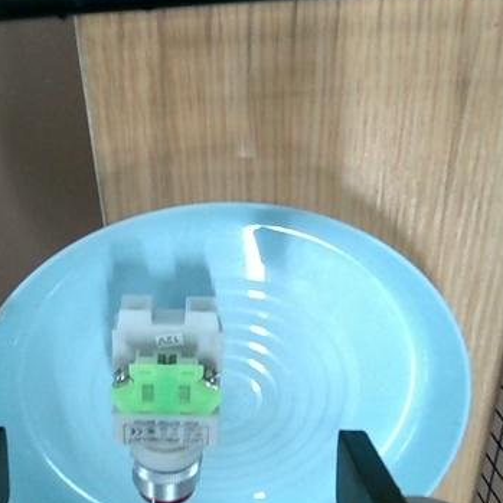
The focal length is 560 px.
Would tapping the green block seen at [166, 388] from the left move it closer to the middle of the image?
yes

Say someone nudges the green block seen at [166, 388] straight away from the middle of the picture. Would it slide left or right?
left

